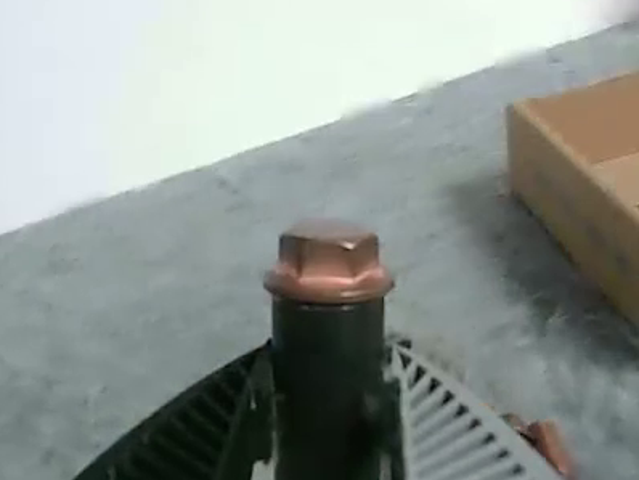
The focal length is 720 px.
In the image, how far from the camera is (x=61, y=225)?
446 mm

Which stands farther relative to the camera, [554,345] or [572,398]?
[554,345]

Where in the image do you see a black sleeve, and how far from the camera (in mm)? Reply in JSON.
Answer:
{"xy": [326, 437], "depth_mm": 126}

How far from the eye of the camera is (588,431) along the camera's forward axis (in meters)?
0.250

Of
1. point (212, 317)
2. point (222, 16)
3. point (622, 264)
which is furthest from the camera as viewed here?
point (222, 16)

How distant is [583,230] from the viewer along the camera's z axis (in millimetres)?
312

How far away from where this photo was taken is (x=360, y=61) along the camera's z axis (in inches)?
19.43

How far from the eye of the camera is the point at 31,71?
418 millimetres

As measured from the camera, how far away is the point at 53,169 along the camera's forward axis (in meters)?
0.449

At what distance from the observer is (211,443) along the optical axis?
10.6 centimetres

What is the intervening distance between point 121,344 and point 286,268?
0.233 metres

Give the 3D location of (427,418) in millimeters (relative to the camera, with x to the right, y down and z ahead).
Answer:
(16, 27, 108)

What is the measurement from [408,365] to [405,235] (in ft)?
0.817

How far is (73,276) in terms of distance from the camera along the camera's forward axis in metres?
0.396

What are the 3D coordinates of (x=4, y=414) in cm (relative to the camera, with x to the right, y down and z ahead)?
(-13.6, 7.5, 31.0)

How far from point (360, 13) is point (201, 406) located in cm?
40.5

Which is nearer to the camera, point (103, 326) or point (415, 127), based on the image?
point (103, 326)

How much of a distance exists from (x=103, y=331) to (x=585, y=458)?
22.3 cm

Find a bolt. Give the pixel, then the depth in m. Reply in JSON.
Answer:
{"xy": [326, 265], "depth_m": 0.122}
